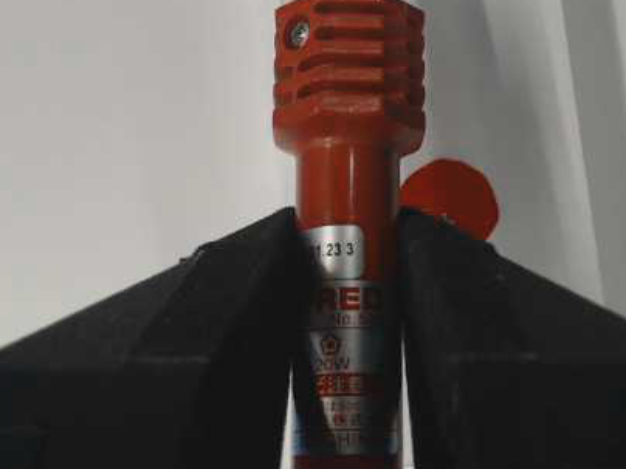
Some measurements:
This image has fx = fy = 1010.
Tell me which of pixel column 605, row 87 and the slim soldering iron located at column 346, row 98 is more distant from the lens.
pixel column 605, row 87

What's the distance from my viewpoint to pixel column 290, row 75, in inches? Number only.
6.2

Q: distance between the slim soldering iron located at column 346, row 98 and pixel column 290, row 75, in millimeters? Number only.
11

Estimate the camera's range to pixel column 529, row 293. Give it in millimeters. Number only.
103

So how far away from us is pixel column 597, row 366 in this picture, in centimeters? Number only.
8.0

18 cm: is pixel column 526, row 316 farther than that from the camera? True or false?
false

